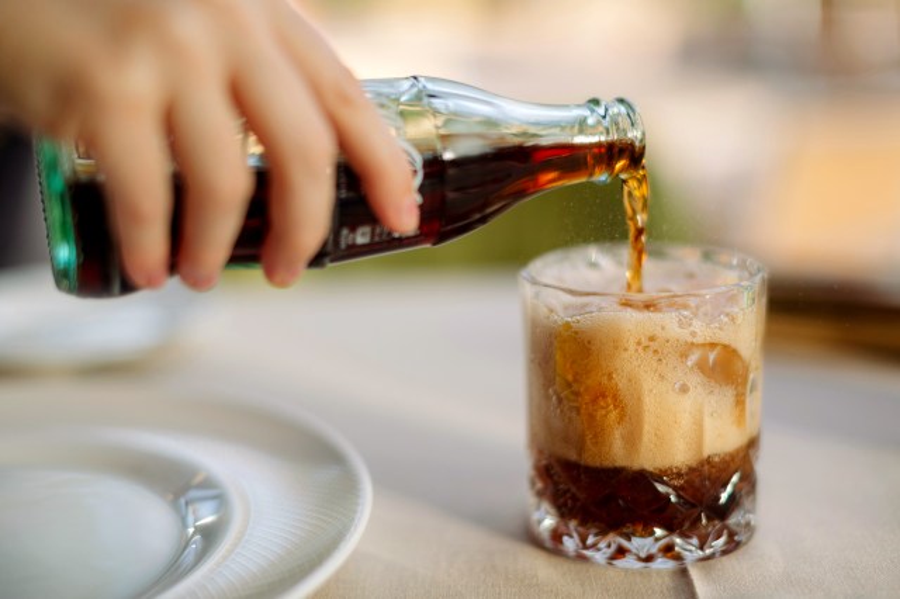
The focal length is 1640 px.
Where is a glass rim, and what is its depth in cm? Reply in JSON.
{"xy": [651, 250], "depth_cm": 56.6}
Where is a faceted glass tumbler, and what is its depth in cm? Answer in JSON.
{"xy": [644, 402], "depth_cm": 50.3}
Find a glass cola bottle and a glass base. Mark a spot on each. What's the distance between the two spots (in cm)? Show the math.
Glass cola bottle: pixel (436, 145), depth ≈ 51.4 cm
Glass base: pixel (641, 543), depth ≈ 50.9 cm
Difference across the image ≈ 14.0 cm
Depth difference = 51.4 − 50.9 = 0.5 cm
Straight-line distance = √(difference across the image² + depth difference²) = √(14.0² + 0.5²) = 14.0 cm
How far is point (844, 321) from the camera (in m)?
0.687
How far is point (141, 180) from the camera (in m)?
0.433
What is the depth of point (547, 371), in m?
0.518
